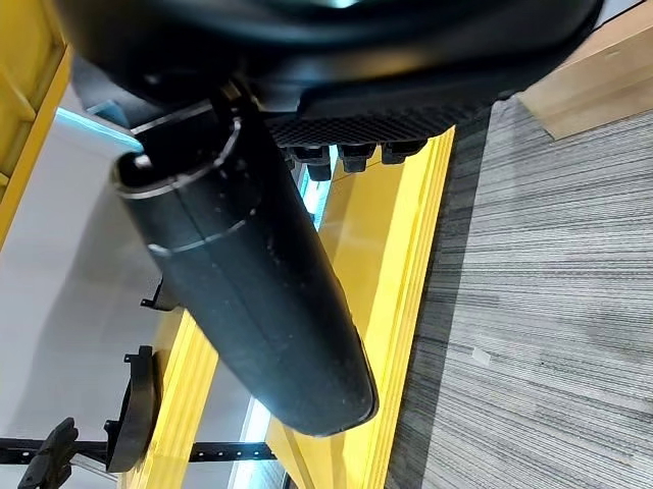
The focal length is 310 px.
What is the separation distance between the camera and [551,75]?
21.10 inches

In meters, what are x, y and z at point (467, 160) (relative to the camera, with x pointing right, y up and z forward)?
(0.415, 0.275, 0.899)

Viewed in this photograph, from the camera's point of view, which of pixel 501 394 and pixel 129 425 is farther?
pixel 501 394

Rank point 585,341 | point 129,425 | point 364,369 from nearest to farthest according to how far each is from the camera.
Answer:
point 364,369 < point 129,425 < point 585,341

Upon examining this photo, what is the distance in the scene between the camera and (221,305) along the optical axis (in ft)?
0.22

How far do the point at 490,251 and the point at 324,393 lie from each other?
773 millimetres

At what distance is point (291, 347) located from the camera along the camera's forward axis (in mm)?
78

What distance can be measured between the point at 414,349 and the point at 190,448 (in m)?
0.59

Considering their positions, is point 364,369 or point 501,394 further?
point 501,394

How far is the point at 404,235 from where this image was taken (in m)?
0.66

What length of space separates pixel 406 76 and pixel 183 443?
52.6 cm

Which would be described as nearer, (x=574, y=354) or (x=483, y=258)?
(x=574, y=354)

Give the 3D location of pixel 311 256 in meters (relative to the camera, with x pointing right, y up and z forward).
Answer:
(-0.003, 0.000, 0.072)

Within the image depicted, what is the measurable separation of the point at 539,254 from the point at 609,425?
323 mm

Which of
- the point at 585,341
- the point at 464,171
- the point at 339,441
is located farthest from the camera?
the point at 464,171

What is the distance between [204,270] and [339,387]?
0.185 ft

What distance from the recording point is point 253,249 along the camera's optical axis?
0.203ft

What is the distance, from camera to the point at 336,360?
0.09m

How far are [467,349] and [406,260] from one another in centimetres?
27.3

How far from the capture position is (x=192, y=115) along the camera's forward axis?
0.162ft

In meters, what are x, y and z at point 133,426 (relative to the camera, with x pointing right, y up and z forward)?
(-0.278, -0.249, 0.446)

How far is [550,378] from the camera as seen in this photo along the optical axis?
567 millimetres

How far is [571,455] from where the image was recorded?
505mm
